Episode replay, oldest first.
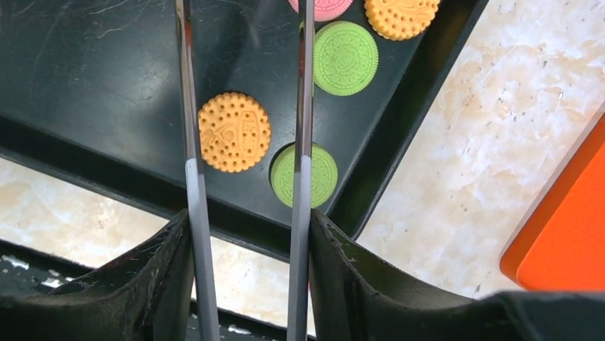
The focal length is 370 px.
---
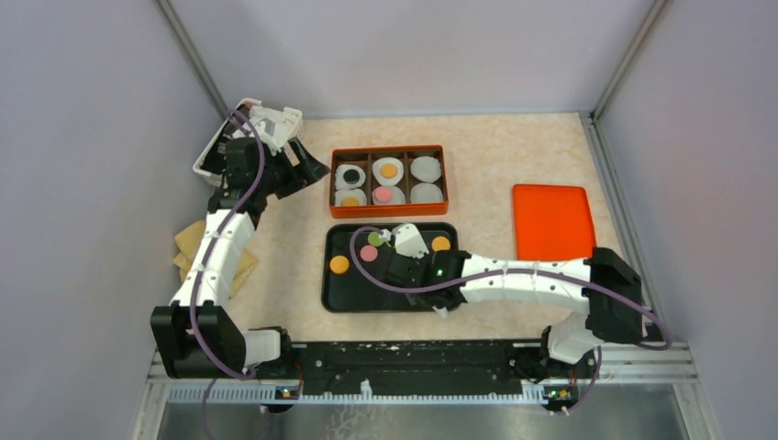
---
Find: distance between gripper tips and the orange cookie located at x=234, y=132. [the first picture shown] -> 8.7 cm, roughly.
